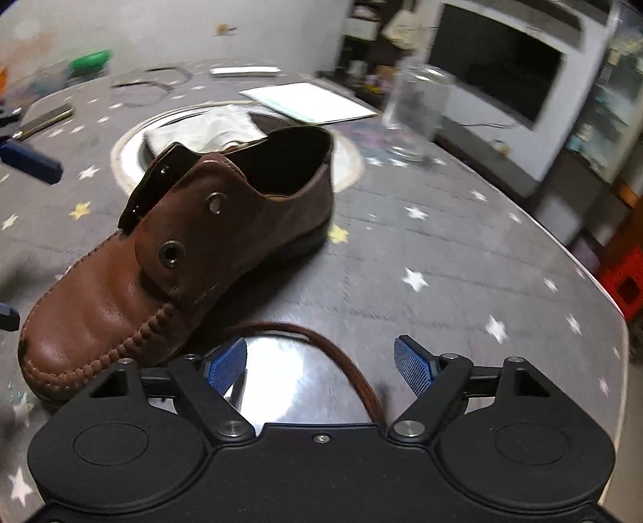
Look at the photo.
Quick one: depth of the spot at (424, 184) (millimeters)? The depth is 360 mm.
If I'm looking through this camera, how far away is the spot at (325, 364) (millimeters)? I'd estimate 178 mm.
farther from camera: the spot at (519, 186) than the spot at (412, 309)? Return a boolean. true
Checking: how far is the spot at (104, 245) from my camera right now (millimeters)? The depth is 145 mm.
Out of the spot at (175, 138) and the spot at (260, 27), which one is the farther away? The spot at (260, 27) sits farther back.
